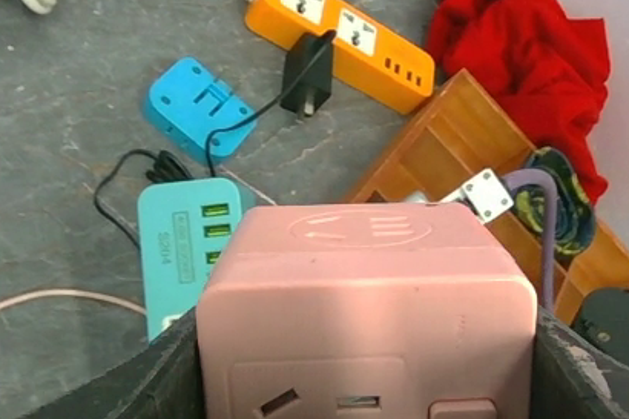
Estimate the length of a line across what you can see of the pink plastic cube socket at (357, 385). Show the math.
Real size ≈ 5.7 cm
Endpoints: (205, 390), (528, 381)
Apparent size = √((528 − 205)² + (390 − 381)²) = 323 px
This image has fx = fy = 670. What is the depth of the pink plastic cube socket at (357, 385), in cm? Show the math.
Depth = focal length × real size / apparent size = 670 × 5.7 / 323 = 11.8 cm
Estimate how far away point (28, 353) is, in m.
0.332
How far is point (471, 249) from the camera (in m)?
0.129
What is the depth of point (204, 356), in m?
0.116
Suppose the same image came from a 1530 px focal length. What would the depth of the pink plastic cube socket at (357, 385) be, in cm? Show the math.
Depth = focal length × real size / apparent size = 1530 × 5.7 / 323 = 27.0 cm
